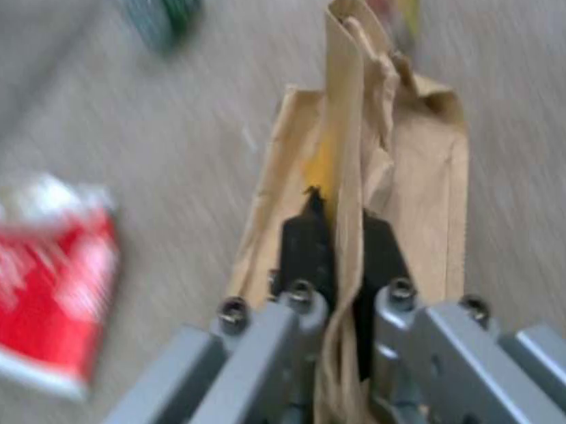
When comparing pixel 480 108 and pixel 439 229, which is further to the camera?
pixel 480 108

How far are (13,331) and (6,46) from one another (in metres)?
0.357

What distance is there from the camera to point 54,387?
207mm

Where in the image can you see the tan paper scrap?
(381, 144)

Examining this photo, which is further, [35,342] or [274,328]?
[35,342]

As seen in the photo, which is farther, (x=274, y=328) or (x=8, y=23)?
(x=8, y=23)

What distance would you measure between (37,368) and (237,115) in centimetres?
19.6

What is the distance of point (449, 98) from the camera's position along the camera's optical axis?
0.179 metres

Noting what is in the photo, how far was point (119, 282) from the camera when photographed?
24.1 cm

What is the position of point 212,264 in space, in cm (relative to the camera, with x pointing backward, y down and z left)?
(-23.3, 2.8, 4.8)

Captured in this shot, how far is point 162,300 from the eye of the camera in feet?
0.746

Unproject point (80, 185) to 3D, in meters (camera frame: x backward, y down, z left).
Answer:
(-0.296, -0.017, 0.174)

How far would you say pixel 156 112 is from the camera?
323 millimetres

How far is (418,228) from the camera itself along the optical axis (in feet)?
0.518

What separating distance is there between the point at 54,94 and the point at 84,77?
3.3cm

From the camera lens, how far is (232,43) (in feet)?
1.158

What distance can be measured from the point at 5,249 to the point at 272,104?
217 millimetres

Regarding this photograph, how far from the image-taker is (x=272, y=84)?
12.21 inches
